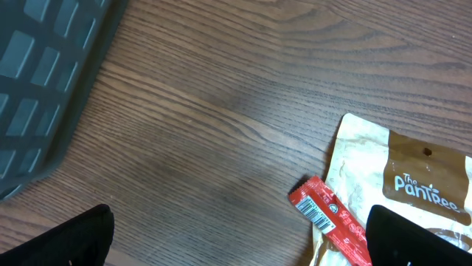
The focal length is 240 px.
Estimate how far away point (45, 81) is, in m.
0.157
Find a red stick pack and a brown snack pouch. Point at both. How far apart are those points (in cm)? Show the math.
Red stick pack: pixel (313, 199), depth ≈ 20.6 cm
Brown snack pouch: pixel (394, 171), depth ≈ 20.1 cm
Offset across the image ≈ 7.1 cm
Depth offset = 20.6 - 20.1 = 0.5 cm
Straight-line distance = √(offset across the image² + depth offset²) = √(7.1² + 0.5²) = 7.1 cm
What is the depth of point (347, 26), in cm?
22.8
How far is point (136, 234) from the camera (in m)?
0.221
